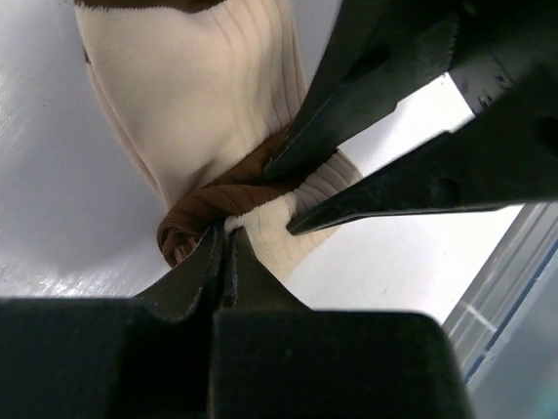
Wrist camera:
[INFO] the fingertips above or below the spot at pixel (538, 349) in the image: above
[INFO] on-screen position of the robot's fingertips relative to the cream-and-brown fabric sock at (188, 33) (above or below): below
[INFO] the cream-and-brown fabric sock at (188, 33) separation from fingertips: 75 millimetres
